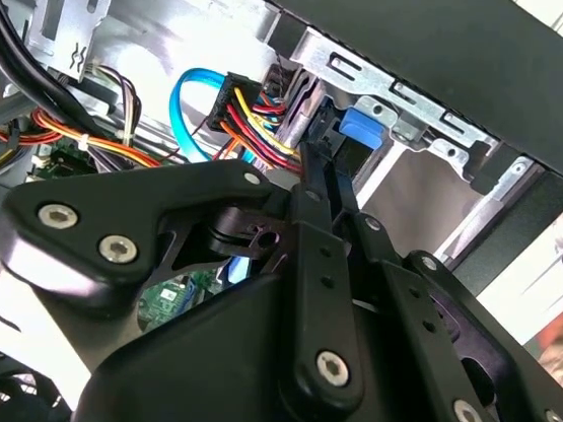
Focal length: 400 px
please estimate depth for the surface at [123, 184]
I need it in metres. The camera is 0.087 metres from the surface at [123, 184].
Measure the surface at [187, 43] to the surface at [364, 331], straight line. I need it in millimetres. Best guess: 261 millimetres.
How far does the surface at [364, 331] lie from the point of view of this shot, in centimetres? About 8.7 centimetres.
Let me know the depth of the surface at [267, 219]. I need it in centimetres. Maybe 11.6 centimetres.
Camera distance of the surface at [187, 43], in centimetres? Roughly 28.5 centimetres from the viewpoint.
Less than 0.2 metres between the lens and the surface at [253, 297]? yes
